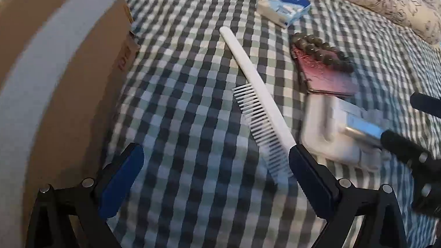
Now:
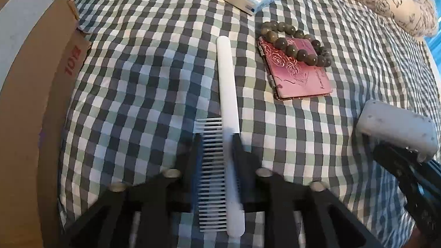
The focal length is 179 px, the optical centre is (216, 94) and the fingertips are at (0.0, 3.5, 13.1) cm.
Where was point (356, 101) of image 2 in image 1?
[377, 103]
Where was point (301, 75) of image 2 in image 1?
[328, 75]
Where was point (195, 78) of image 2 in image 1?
[240, 80]
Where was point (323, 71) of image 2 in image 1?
[347, 76]
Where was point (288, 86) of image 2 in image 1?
[317, 81]
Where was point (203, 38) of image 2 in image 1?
[245, 45]
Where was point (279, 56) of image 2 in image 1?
[309, 59]
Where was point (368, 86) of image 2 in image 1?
[388, 91]
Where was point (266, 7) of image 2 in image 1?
[297, 21]
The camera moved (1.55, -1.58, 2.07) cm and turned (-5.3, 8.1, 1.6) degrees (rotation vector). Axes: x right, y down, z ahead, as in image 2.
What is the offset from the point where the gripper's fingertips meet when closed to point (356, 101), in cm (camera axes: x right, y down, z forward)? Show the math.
Match in image 1: (377, 103)
Lens distortion: too large to triangulate
Depth ≈ 15.1 cm
Right of the camera ≈ 15.3 cm
Down from the camera ≈ 0.8 cm
Offset = (right, down, depth) - fingertips = (15.3, 0.8, 15.1) - (0.0, 3.5, 13.1) = (15.3, -2.7, 2.0) cm
Between the fingers? no
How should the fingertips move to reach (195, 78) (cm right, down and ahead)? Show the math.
Match in image 1: (240, 80)
Lens distortion: small
With the camera's turn undone = (240, 80) rotated by (5.3, -8.1, -1.6) degrees = (214, 63)
Shift in x = 214 - 195 = 19 px
Pixels from centre = 214 - 216 = -2 px
Depth = (focal length * move right - pixels from centre * move ahead) / shift = (179 * 1.55 - (-2) * 2.07) / 19 = (277.45 - (-4.14)) / 19 = 281.59 / 19 = 14.8 cm
Right of the camera = (x - centre x) * depth / focal length = (195 - 216) * 14.8 / 179 = -1.7 cm
Down from the camera = (y - centre y) * depth / focal length = (78 - 94) * 14.8 / 179 = -1.3 cm
Offset = (right, down, depth) - fingertips = (-1.7, -1.3, 14.8) - (0.0, 3.5, 13.1) = (-1.7, -4.8, 1.7) cm
Between the fingers? no
